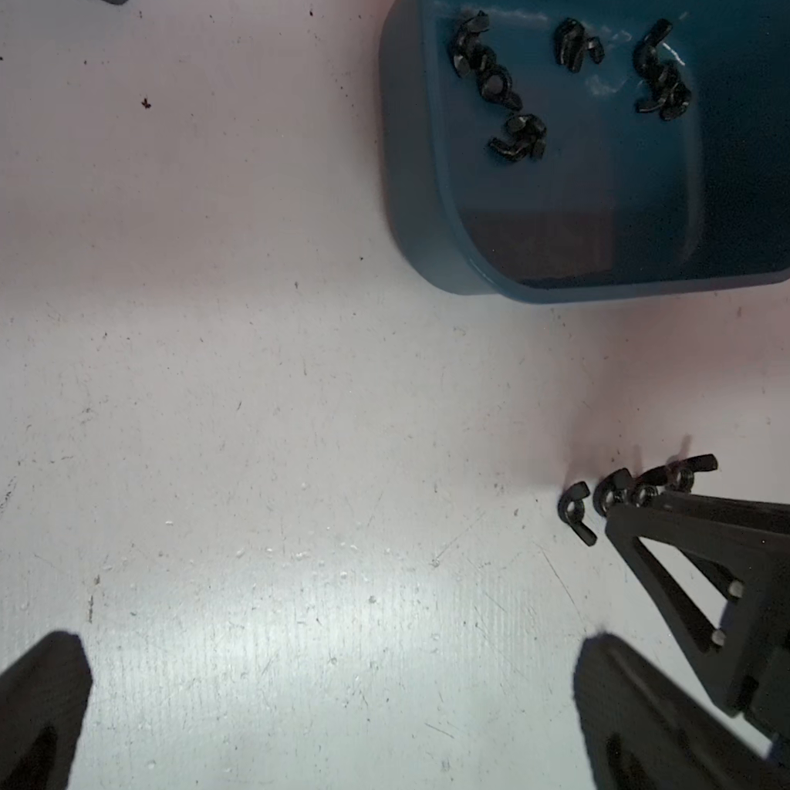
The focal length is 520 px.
Input: fingertips to the dark teal storage box at (653, 207), forward component along the gripper's axis only?
Output: 27 centimetres.
Input: How far left or right of the fingertips is the dark teal storage box at (653, 207)?
Output: Right: 20 centimetres.
Input: Teleop question: on the wrist feed, do I drive up or down to aim at the dark teal storage box at (653, 207)?
Output: Up.
